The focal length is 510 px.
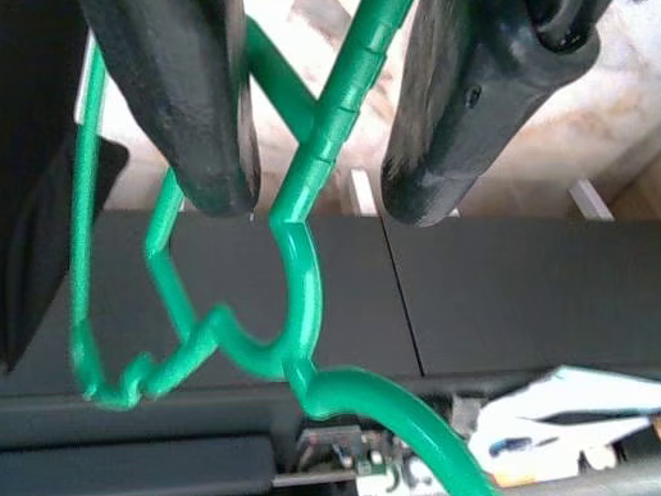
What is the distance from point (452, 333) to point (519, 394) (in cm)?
14.5

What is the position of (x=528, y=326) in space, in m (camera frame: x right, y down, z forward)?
(0.338, 0.134, 0.888)

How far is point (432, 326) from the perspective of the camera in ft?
2.785

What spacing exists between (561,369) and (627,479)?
79.4 cm

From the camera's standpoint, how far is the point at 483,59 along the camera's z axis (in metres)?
0.062

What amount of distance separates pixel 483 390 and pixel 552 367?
124 millimetres

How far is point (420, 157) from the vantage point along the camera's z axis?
80mm

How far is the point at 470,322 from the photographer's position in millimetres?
868

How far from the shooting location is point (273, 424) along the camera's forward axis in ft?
2.597

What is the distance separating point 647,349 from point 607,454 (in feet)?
1.009

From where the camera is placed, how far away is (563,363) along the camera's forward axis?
2.801 feet

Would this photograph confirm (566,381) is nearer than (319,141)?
No

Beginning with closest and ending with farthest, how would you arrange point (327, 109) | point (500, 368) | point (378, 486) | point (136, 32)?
point (136, 32) → point (327, 109) → point (500, 368) → point (378, 486)

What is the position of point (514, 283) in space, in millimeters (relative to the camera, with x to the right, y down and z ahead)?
(332, 65, 940)

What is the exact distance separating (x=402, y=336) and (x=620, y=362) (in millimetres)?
382

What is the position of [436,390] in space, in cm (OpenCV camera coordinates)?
(16.4, 22.2, 80.2)

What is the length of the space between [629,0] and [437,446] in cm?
112.6

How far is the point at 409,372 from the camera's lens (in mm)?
790

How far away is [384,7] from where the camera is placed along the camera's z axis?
7.6 cm

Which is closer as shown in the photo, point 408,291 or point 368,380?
point 368,380

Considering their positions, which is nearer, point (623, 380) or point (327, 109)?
point (327, 109)

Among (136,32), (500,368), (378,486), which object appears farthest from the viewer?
(378,486)

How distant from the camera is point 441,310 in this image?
0.871 meters
